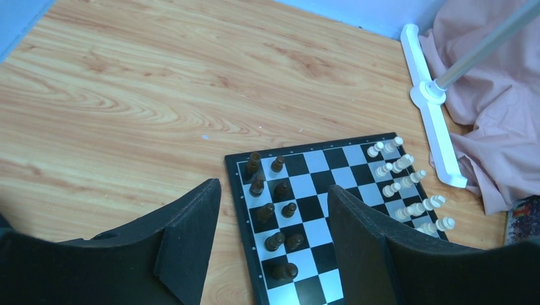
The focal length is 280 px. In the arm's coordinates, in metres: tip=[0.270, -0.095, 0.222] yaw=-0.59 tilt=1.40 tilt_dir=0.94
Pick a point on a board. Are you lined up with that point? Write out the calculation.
Board: pixel (323, 164)
Going straight down, the gripper lands at: (232, 255)
Gap right in the picture: about 0.114 m
Gap up in the picture: about 0.127 m
Picture right, in the arm's axes = (cos(yaw), sin(yaw)) = (cos(-0.59), sin(-0.59)) = (0.831, -0.556)
Picture up, in the arm's axes = (-sin(yaw), cos(yaw)) = (0.556, 0.831)
Move = gap right * picture right + gap up * picture up = 0.114 * (0.831, -0.556) + 0.127 * (0.556, 0.831) = (0.165, 0.042) m
New position = tip + move = (0.270, -0.095) + (0.165, 0.042) = (0.435, -0.053) m
Length of the move = sqrt(0.165^2 + 0.042^2) = 0.170 m
Lined up (within 0.02 m)? 0.170 >= 0.02, so no
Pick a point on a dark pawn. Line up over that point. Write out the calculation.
Dark pawn: pixel (274, 241)
Going straight down, the gripper lands at: (232, 255)
Gap right in the picture: about 0.040 m
Gap up in the picture: about 0.010 m
Picture right, in the arm's axes = (cos(yaw), sin(yaw)) = (cos(-0.59), sin(-0.59)) = (0.831, -0.556)
Picture up, in the arm's axes = (-sin(yaw), cos(yaw)) = (0.556, 0.831)
Move = gap right * picture right + gap up * picture up = 0.040 * (0.831, -0.556) + 0.010 * (0.556, 0.831) = (0.039, -0.014) m
New position = tip + move = (0.270, -0.095) + (0.039, -0.014) = (0.309, -0.109) m
Length of the move = sqrt(0.039^2 + (-0.014)^2) = 0.041 m
Lined up to begin with (within 0.02 m)? 0.041 >= 0.02, so no
